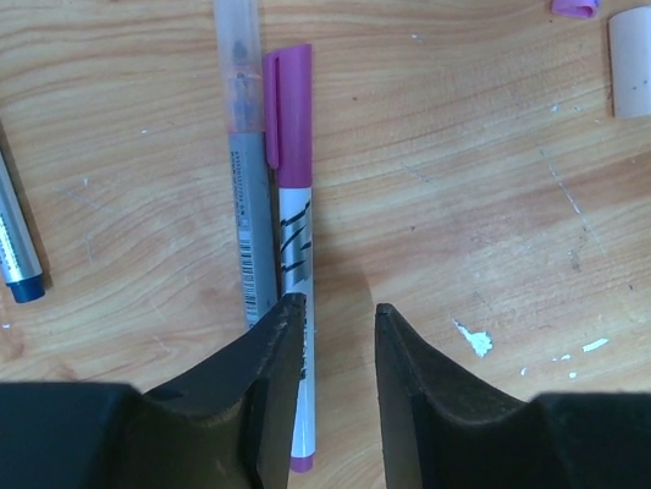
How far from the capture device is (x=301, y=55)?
0.13 m

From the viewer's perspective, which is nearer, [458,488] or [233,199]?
[458,488]

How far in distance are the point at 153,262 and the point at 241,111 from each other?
5.9 cm

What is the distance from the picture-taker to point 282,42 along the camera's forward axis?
144mm

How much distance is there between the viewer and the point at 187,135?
0.495 feet

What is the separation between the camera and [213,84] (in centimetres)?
14.8

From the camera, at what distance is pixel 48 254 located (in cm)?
16.0

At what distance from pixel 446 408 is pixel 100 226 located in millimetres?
132

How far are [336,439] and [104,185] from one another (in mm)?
119

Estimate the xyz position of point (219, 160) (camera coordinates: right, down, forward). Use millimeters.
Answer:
(-34, -26, 153)

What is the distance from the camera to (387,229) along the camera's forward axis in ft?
0.51

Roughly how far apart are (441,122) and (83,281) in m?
0.13

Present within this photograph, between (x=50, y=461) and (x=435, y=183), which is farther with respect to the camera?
(x=435, y=183)

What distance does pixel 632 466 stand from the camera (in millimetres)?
31

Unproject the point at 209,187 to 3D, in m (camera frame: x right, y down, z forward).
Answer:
(-0.037, -0.018, 0.154)

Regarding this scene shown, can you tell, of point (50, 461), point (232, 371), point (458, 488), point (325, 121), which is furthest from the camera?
point (325, 121)

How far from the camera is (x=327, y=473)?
6.97 inches

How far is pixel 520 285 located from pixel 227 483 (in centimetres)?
12.8

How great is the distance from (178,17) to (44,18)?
1.58 inches

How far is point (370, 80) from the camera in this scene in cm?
14.6

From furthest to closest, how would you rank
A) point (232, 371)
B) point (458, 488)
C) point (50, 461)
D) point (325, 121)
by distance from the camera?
1. point (325, 121)
2. point (232, 371)
3. point (458, 488)
4. point (50, 461)

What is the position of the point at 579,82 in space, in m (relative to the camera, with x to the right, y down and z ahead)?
(0.079, -0.050, 0.145)

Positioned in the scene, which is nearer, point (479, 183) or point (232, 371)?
point (232, 371)
